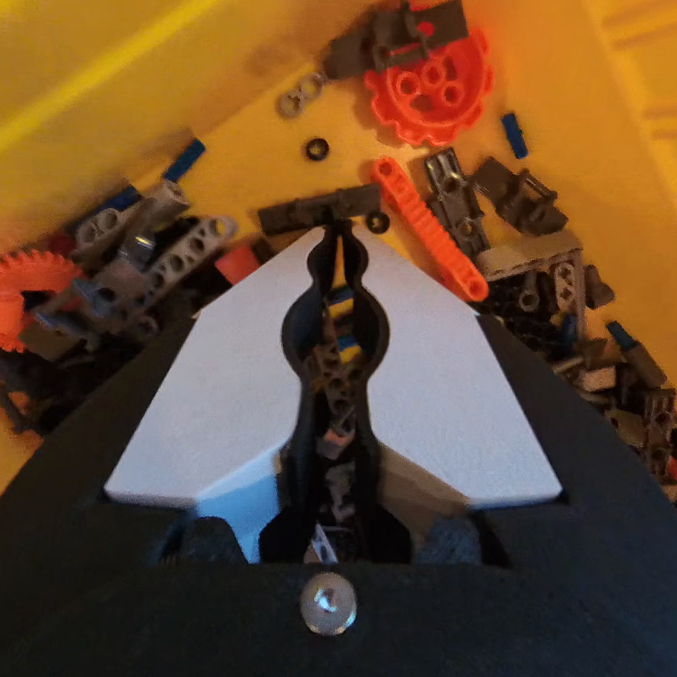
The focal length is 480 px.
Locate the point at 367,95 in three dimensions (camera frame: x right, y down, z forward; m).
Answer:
(0.009, -0.077, 0.140)

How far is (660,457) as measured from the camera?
0.19 m

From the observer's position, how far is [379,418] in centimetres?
7.7

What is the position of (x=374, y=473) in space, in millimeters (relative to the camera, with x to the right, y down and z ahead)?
(6, 19, 76)

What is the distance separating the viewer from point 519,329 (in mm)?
170

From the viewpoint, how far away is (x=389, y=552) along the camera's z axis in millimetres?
176

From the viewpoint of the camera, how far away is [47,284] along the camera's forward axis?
130 mm

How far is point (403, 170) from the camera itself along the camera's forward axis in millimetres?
150

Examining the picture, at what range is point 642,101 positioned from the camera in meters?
0.10

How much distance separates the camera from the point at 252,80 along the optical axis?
0.385 ft

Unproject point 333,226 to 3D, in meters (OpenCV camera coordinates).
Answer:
(-0.001, -0.036, 0.146)

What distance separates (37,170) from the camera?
0.09 meters
